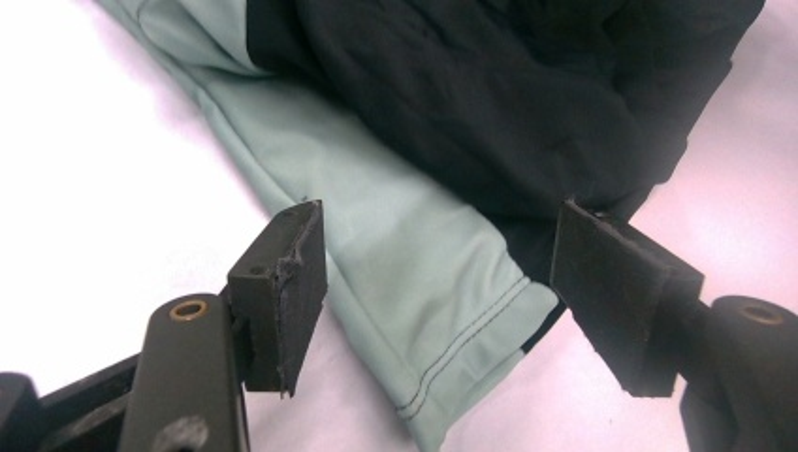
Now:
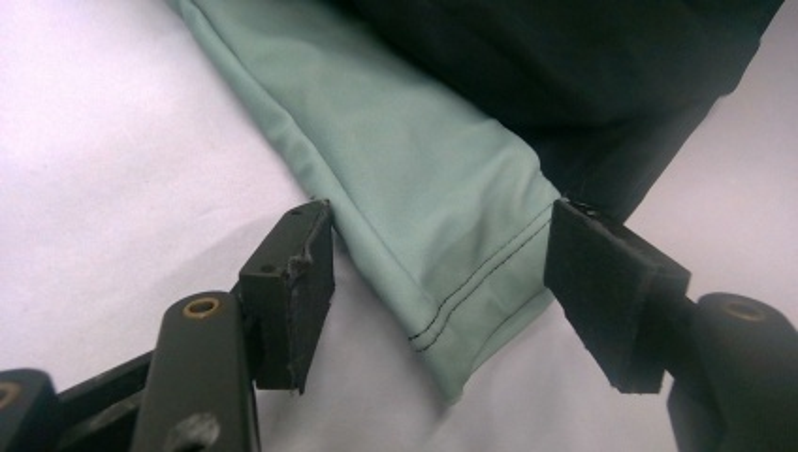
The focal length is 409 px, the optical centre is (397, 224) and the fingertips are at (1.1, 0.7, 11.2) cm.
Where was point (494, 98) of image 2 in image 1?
[470, 191]
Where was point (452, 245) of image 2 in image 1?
[432, 323]
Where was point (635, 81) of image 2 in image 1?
[585, 179]
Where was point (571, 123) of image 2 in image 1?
[530, 214]
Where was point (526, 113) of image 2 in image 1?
[497, 206]
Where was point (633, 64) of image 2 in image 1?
[584, 165]
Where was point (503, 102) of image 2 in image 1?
[478, 195]
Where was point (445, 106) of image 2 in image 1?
[430, 196]
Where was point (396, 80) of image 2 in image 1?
[389, 172]
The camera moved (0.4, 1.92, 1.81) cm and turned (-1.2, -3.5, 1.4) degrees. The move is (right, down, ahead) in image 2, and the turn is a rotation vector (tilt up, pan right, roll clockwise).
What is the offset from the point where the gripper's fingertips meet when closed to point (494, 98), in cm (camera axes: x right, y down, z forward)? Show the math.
Same point in image 1: (470, 191)
Lens distortion: small
With the camera's turn undone = (470, 191) rotated by (1.2, 3.5, -1.4) degrees = (495, 180)
Shift in y = 180 - 98 = 82 px
Pixels from centre = 180 - 224 = -44 px
Depth = (focal length * move down - pixels from centre * move ahead) / shift = (409 * 1.92 - (-44) * 1.81) / 82 = (785.28 - (-79.64)) / 82 = 864.92 / 82 = 10.5 cm
Right of the camera = (x - centre x) * depth / focal length = (494 - 397) * 10.5 / 409 = 2.5 cm
Down from the camera = (y - centre y) * depth / focal length = (98 - 224) * 10.5 / 409 = -3.2 cm
Offset = (right, down, depth) - fingertips = (2.5, -3.2, 10.5) - (1.1, 0.7, 11.2) = (1.4, -3.9, -0.7) cm
If I closed now, would that point be between the fingertips? no
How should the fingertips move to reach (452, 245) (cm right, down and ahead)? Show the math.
Same point in image 1: (432, 323)
Lens distortion: small
With the camera's turn undone = (432, 323) rotated by (1.2, 3.5, -1.4) degrees = (459, 313)
Shift in y = 313 - 245 = 68 px
Pixels from centre = 313 - 224 = 89 px
Depth = (focal length * move down - pixels from centre * move ahead) / shift = (409 * 1.92 - 89 * 1.81) / 68 = (785.28 - 161.09) / 68 = 624.19 / 68 = 9.2 cm
Right of the camera = (x - centre x) * depth / focal length = (452 - 397) * 9.2 / 409 = 1.2 cm
Down from the camera = (y - centre y) * depth / focal length = (245 - 224) * 9.2 / 409 = 0.5 cm
Offset = (right, down, depth) - fingertips = (1.2, 0.5, 9.2) - (1.1, 0.7, 11.2) = (0.1, -0.2, -2.0) cm
If I closed now, would that point be between the fingertips? yes
